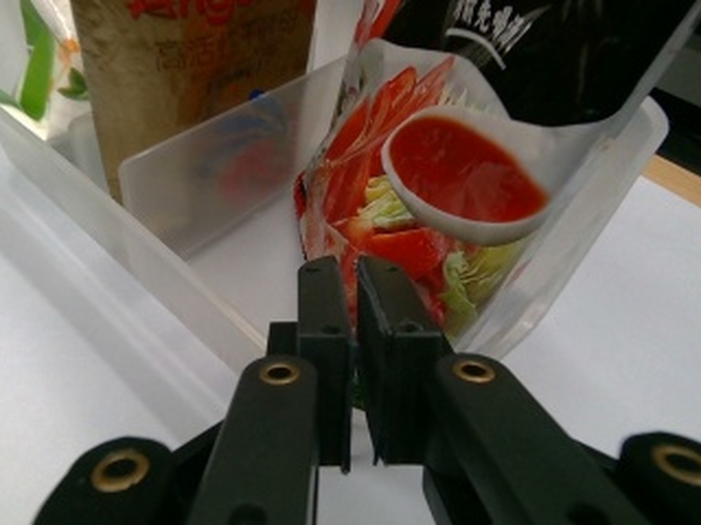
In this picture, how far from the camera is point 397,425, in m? 0.079 m
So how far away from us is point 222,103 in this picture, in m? 0.161 m
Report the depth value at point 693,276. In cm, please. 25.9 cm
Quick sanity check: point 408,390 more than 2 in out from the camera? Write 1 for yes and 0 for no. 1
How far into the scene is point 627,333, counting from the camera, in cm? 22.5 cm
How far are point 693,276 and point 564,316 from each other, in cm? 8.7 cm
